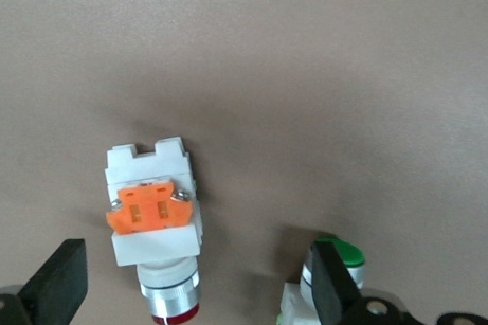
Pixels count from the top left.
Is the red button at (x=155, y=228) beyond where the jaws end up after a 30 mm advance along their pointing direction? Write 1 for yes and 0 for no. 0
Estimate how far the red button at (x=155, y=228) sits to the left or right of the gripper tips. 2.0 cm to the left.
